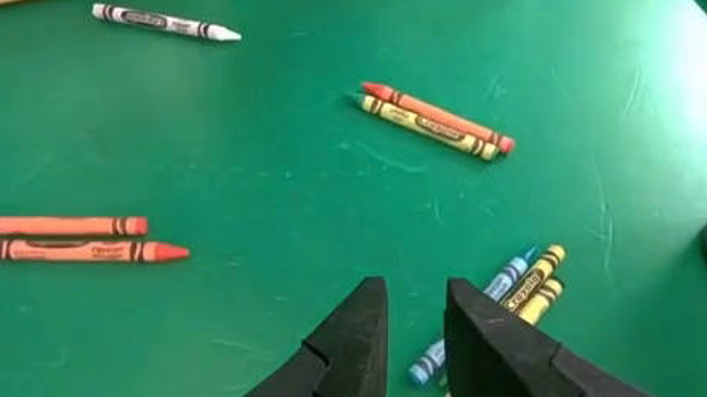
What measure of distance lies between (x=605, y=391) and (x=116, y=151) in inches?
10.73

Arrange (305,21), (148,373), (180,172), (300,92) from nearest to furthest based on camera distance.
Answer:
(148,373)
(180,172)
(300,92)
(305,21)

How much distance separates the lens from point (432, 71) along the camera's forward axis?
31.6 centimetres

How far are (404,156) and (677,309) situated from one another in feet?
0.507

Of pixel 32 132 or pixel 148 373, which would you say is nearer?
pixel 148 373

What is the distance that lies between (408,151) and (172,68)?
0.147 m

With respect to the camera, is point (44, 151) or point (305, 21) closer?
point (44, 151)

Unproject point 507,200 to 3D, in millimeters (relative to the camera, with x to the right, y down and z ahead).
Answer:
(81, 1, 269)

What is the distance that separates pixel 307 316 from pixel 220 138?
4.40 inches

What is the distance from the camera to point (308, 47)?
32.3 cm

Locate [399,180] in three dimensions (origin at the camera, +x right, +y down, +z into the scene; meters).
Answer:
(0.025, -0.010, 0.275)

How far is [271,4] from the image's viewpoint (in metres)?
0.343

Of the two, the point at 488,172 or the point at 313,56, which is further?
the point at 313,56

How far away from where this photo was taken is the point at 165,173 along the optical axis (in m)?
0.273

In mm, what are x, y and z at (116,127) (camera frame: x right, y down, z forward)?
(-128, -38, 288)

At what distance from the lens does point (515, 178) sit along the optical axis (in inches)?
10.89

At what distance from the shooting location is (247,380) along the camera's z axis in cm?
22.0

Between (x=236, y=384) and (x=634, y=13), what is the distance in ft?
1.121

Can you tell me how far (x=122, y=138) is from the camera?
0.284 metres

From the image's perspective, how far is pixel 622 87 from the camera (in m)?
0.314

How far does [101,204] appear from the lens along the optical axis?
263mm

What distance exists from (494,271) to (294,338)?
0.100 m

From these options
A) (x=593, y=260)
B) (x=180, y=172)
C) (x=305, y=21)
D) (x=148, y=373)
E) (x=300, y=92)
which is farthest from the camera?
(x=305, y=21)
